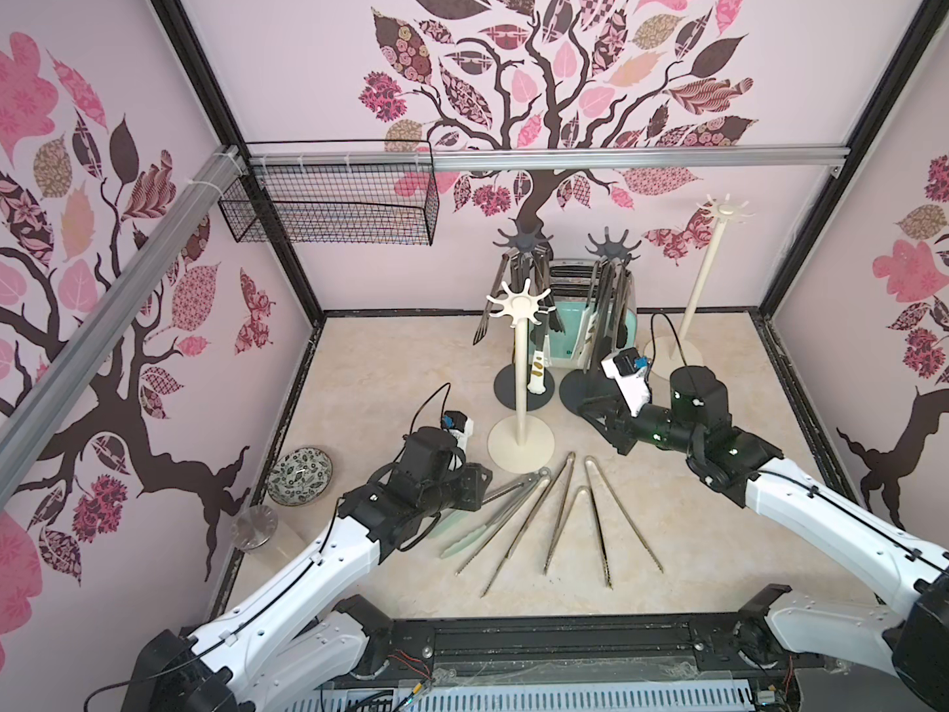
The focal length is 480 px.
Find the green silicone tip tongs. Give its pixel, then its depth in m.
(457, 532), 0.875 m
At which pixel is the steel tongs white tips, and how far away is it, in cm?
(584, 345), 86.5 cm
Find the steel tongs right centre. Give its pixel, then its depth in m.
(588, 462), 0.965 m
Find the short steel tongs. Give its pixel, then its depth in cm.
(583, 490), 92.3 cm
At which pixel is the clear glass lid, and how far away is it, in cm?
(253, 527), 73.1 cm
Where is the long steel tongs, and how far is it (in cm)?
(544, 479), 93.8 cm
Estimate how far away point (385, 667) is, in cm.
72.9
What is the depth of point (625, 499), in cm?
92.4
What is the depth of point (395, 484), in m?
0.616
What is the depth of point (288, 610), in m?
0.457
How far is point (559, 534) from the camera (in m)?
0.868
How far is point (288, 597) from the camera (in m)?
0.464
